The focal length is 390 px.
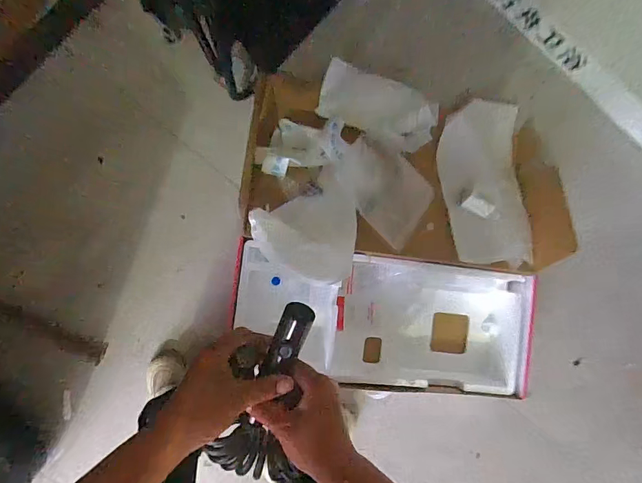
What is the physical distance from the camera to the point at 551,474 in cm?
111.4

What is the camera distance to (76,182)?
0.863 m

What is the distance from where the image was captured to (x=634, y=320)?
45.18 inches

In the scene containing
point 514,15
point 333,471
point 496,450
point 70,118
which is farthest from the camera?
point 496,450

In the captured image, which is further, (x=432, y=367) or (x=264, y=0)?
(x=432, y=367)

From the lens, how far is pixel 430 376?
3.180ft

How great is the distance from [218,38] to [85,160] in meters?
0.395

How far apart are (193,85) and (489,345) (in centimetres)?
95.1

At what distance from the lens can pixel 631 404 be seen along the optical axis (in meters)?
1.065

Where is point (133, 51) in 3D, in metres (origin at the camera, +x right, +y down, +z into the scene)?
(-0.410, -0.416, 0.857)

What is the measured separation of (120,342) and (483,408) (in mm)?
1059

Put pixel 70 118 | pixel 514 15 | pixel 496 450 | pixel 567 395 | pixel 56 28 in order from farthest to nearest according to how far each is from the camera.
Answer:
pixel 496 450
pixel 567 395
pixel 514 15
pixel 70 118
pixel 56 28

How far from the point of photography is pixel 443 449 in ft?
4.152

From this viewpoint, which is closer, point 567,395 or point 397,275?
point 397,275

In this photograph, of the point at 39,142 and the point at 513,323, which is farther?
the point at 513,323

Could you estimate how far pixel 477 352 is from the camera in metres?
0.991

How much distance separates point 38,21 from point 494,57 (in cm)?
99.3

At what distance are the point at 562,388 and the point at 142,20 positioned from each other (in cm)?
140.3

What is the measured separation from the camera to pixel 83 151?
2.833 ft

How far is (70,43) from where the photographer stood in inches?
31.17

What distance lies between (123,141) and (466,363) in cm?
99.5

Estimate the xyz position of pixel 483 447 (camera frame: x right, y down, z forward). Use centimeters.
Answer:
(50.3, 63.8, 121.4)

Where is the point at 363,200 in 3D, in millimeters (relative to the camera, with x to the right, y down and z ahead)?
(98, -95, 903)
